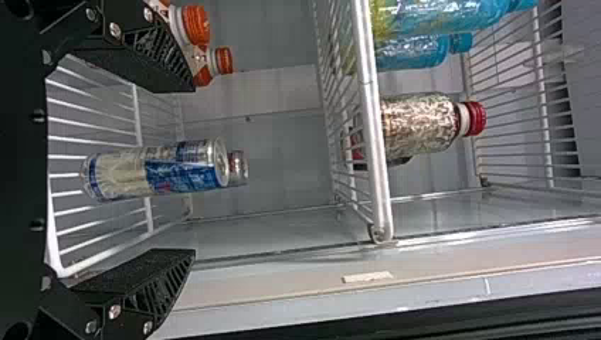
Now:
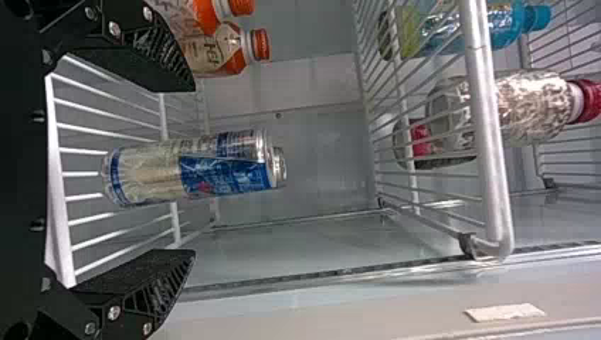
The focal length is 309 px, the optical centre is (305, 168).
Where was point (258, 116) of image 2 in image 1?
[230, 120]
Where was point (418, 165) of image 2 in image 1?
[359, 166]
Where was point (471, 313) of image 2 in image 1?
[345, 278]
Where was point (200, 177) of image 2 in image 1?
[162, 178]
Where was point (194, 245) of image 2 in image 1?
[168, 236]
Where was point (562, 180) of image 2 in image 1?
[494, 180]
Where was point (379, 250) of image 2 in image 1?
[314, 237]
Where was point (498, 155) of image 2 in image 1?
[381, 164]
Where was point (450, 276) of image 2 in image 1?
[353, 256]
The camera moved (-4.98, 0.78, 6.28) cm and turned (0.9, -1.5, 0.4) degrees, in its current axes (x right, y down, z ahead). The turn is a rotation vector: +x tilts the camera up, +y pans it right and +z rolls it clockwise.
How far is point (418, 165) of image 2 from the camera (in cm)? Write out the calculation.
Same point in image 1: (359, 166)
Lens distortion: small
Corrected for the turn = (359, 166) rotated by (-0.9, 1.5, -0.4) degrees = (367, 170)
Parallax in x = 367 - 418 = -51 px
Pixels from centre = 367 - 305 = 62 px
Depth = (focal length · move right - pixels from centre · move ahead) / parallax = (309 · (-4.98) - 62 · 6.28) / (-51) = (-1538.82 - 389.36) / (-51) = -1928.18 / (-51) = 37.8 cm
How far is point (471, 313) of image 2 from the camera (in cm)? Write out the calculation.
Same point in image 1: (345, 278)
Lens distortion: small
Corrected for the turn = (345, 278) rotated by (-0.9, 1.5, -0.4) degrees = (354, 284)
Parallax in x = 354 - 471 = -117 px
Pixels from centre = 354 - 305 = 49 px
Depth = (focal length · move right - pixels from centre · move ahead) / parallax = (309 · (-4.98) - 49 · 6.28) / (-117) = (-1538.82 - 307.72) / (-117) = -1846.54 / (-117) = 15.8 cm
